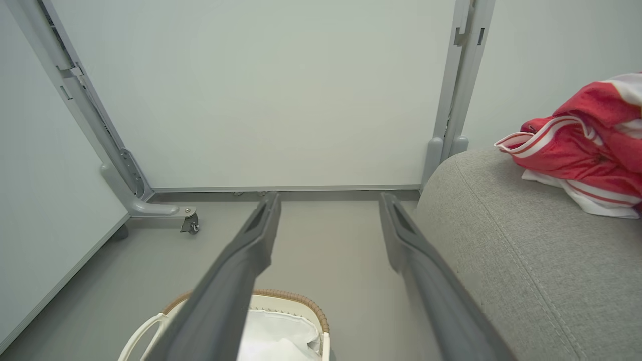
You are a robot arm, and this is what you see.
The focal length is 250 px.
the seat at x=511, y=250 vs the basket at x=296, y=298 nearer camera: the seat
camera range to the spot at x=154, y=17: 56.2 cm
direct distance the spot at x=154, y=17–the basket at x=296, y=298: 72.2 cm
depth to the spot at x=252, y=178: 82.4 cm
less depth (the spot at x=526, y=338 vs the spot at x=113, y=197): the spot at x=526, y=338
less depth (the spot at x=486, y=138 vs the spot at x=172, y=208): the spot at x=486, y=138
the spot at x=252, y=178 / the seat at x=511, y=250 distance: 72.9 cm
